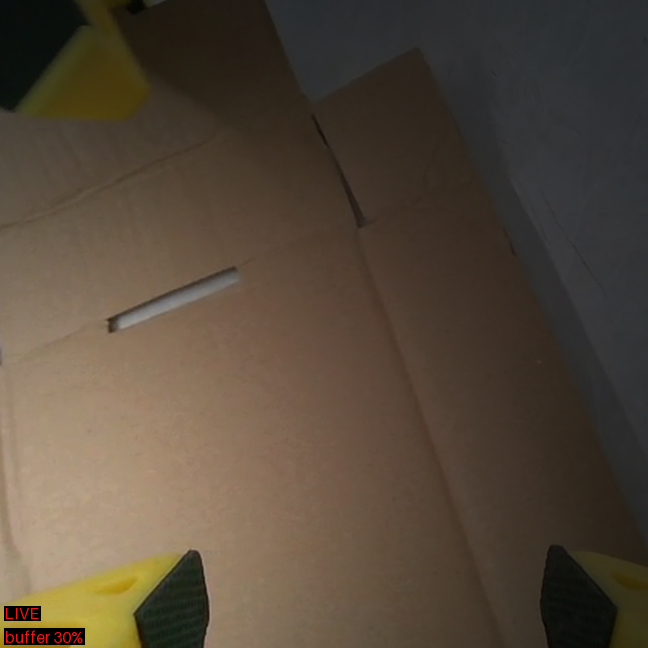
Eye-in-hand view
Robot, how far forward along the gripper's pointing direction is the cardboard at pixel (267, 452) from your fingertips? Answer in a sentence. In the gripper's forward direction, the gap from the tips to the cardboard at pixel (267, 452) measures 10.8 centimetres.
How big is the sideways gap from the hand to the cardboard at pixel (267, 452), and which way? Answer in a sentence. To line the gripper up with the cardboard at pixel (267, 452), it needs to move 3.7 centimetres to the left.
